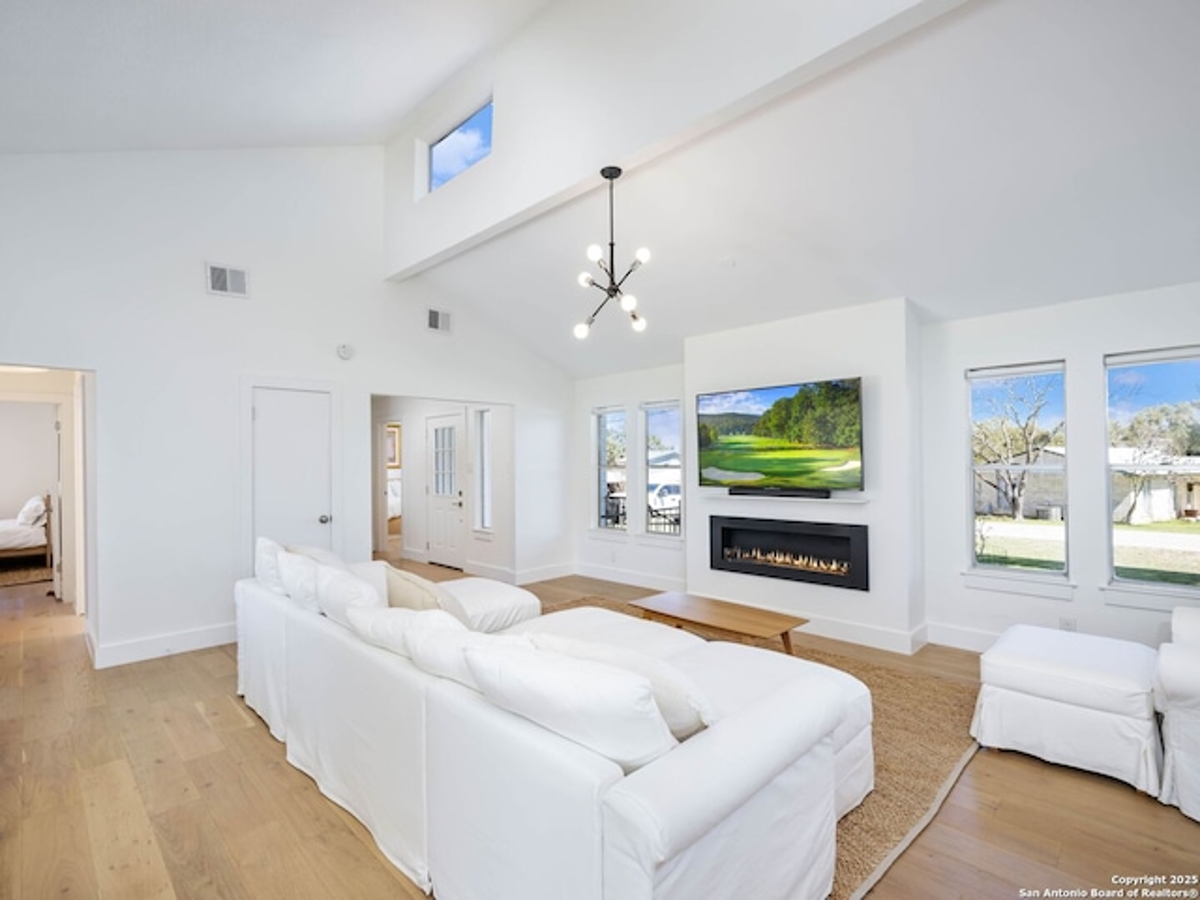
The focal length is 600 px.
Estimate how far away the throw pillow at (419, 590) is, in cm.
280.7
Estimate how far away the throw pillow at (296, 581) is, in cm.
288.5
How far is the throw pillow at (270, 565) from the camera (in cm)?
334.2
